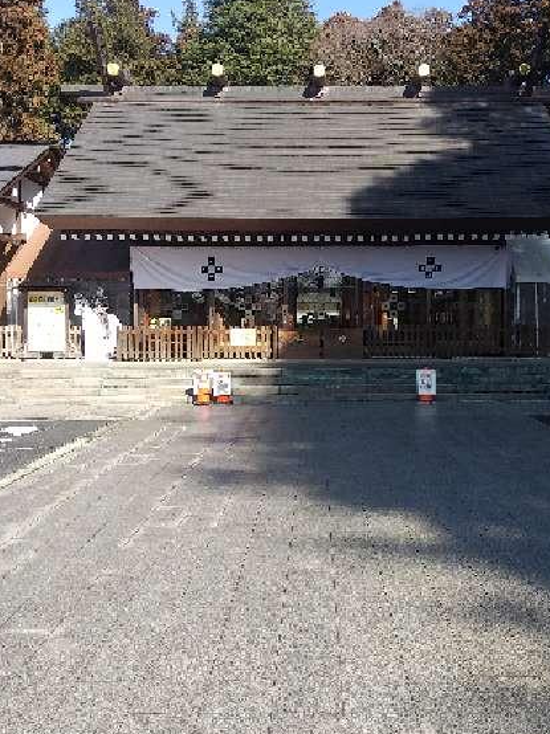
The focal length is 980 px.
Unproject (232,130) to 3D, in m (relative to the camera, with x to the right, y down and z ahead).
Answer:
(-1.20, -6.72, 27.69)

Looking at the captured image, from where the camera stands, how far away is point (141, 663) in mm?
4890

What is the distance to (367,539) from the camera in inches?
295

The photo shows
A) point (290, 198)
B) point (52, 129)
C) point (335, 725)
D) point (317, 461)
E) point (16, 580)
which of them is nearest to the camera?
point (335, 725)

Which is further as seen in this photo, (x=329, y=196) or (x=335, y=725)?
(x=329, y=196)

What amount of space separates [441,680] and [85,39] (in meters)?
47.4

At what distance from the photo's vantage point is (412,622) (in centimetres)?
547

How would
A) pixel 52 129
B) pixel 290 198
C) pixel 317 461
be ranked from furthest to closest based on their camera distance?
pixel 52 129 > pixel 290 198 > pixel 317 461

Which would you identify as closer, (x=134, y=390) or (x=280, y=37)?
(x=134, y=390)

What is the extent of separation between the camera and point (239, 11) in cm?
4647

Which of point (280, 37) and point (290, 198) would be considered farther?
point (280, 37)

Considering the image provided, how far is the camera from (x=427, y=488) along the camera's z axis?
972cm

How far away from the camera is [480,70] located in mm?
43697

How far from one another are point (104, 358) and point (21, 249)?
5440mm

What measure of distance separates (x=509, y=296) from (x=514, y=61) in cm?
2176

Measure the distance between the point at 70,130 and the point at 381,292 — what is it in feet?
86.7

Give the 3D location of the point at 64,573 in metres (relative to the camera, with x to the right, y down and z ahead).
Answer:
(-1.41, 1.38, 6.69)

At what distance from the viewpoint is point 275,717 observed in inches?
164

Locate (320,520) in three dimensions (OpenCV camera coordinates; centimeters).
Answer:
(38, 129, 827)

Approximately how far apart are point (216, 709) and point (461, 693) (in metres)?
1.09

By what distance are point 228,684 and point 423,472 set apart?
645 cm

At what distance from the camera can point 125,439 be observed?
562 inches

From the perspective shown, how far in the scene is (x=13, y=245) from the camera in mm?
28709
